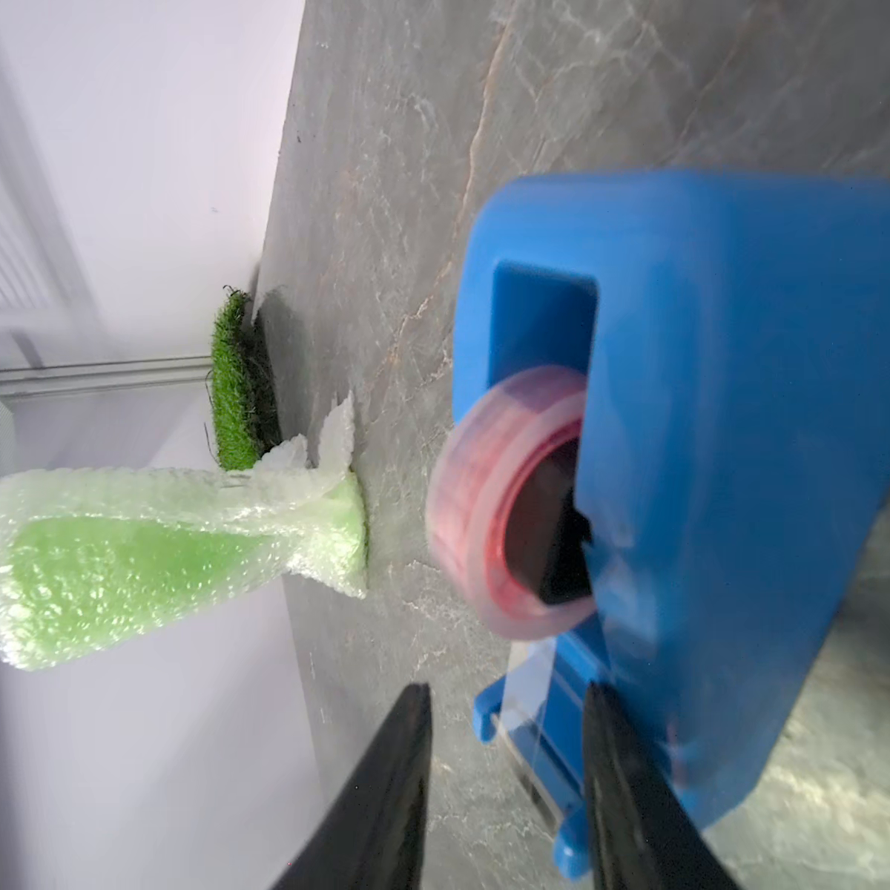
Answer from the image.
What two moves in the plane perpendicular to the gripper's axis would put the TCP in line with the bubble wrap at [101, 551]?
Go 196 millimetres left and 68 millimetres down.
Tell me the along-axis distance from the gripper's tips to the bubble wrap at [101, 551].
Approx. 128 millimetres.
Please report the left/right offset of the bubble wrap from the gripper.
About 196 millimetres left.
